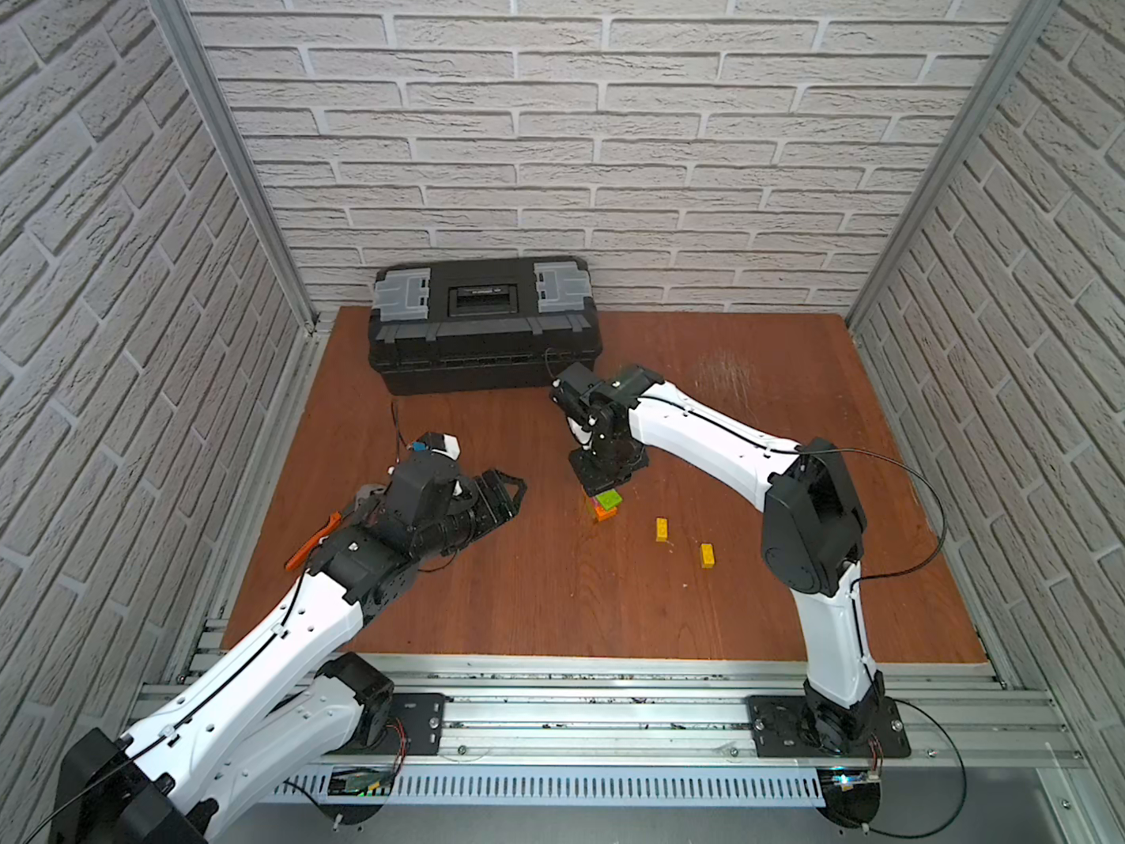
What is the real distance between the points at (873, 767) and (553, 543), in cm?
50.6
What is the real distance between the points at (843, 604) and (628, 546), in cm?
38.6
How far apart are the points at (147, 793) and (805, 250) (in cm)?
120.4
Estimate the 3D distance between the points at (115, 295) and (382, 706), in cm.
59.6
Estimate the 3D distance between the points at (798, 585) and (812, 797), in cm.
37.1
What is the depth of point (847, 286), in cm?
120.7
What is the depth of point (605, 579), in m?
0.883
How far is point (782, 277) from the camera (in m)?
1.189
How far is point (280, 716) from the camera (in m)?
0.574
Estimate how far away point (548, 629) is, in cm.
84.0
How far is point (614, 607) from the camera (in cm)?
85.9
